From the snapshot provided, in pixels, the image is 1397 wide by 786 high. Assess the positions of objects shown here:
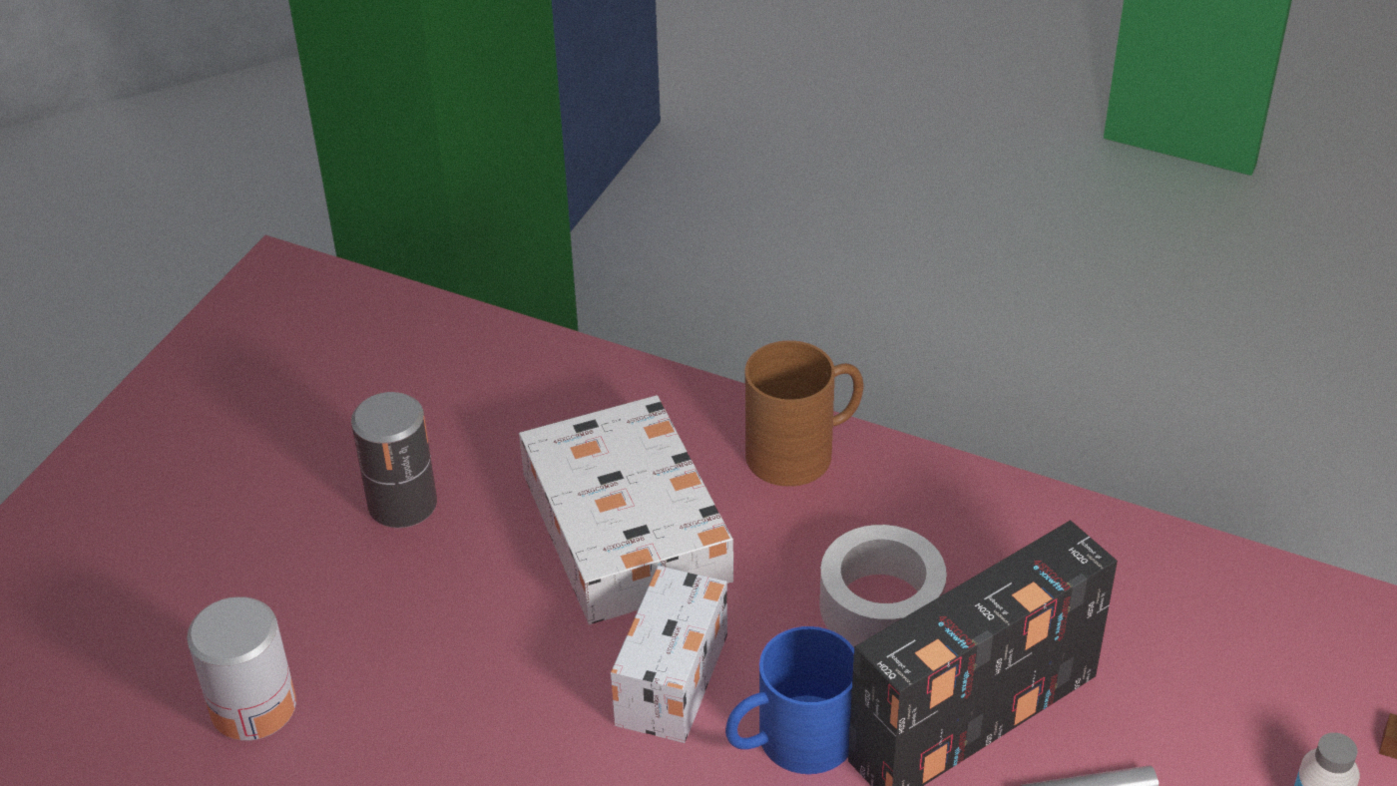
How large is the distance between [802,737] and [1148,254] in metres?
2.034

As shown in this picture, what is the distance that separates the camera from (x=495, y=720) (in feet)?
5.693

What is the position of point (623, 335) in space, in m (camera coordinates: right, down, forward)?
(-0.126, -0.096, 3.368)

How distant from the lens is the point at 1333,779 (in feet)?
5.185

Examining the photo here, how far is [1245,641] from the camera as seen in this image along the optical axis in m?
1.782

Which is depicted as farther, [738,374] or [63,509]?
[738,374]

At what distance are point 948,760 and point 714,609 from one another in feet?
0.765

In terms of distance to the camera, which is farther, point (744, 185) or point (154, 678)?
point (744, 185)

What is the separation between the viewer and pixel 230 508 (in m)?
1.923

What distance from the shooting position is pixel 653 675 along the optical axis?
1673mm

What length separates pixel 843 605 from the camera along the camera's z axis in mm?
1758

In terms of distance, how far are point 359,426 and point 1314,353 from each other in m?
1.982

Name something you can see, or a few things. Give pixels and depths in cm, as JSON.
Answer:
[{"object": "box", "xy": [623, 505], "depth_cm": 183.5}]

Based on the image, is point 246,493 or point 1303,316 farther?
point 1303,316

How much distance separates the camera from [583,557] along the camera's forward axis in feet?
5.874

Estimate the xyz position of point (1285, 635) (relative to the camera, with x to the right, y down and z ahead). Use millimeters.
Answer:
(521, 215, 1786)

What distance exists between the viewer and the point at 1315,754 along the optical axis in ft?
5.213

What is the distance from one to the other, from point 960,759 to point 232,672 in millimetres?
609
